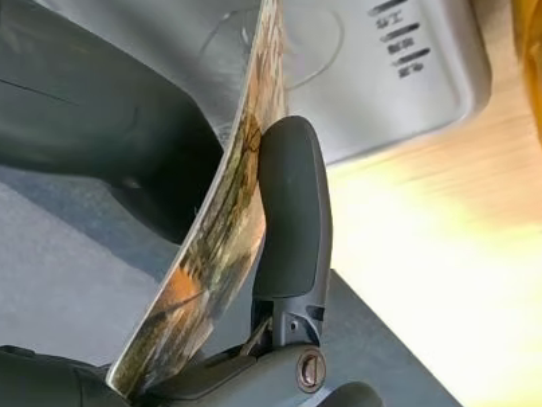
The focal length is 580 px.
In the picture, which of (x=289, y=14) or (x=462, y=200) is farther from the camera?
(x=462, y=200)

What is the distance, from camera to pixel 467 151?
8.49 inches

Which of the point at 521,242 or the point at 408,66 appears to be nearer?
the point at 408,66

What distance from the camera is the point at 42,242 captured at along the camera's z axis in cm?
169.6

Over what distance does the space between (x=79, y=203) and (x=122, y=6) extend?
147.2cm

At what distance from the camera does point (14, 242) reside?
66.92 inches

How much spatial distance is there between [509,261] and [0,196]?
1.490 m

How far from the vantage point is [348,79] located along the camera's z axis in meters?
0.148

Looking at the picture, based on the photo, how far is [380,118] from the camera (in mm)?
159

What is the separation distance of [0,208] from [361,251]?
4.917 feet

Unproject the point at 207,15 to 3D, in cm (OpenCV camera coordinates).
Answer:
(-1.5, -4.2, 13.4)

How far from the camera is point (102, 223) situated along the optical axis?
5.265 feet

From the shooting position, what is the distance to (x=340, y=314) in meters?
2.052

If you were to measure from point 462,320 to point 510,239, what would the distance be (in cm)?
8.1

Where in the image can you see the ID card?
(219, 212)

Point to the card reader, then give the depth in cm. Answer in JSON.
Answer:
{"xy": [360, 59], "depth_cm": 14.3}

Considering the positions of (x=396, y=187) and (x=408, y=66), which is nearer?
(x=408, y=66)

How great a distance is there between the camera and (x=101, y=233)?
1640mm

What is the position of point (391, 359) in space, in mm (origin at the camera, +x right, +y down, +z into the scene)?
(503, 656, 2400)
